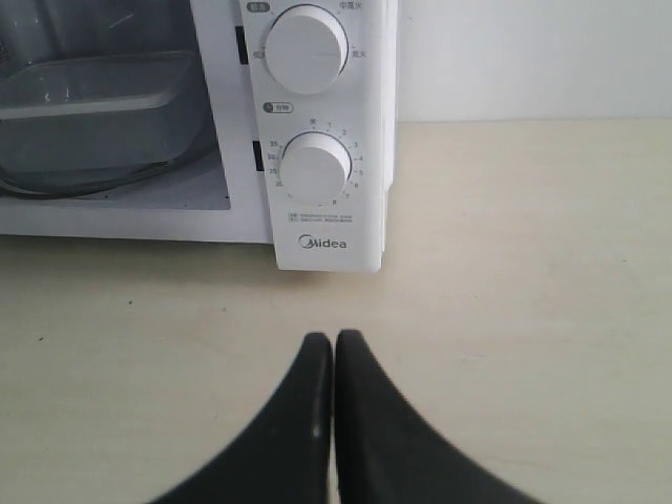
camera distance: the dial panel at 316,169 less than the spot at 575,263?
Yep
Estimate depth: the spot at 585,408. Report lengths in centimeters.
Approximately 30.1cm.
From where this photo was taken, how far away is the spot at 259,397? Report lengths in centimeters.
It's 31.9cm away.
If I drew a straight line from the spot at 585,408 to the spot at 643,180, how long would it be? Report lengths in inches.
Roughly 11.8in in a straight line.
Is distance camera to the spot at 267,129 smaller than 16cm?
Nope
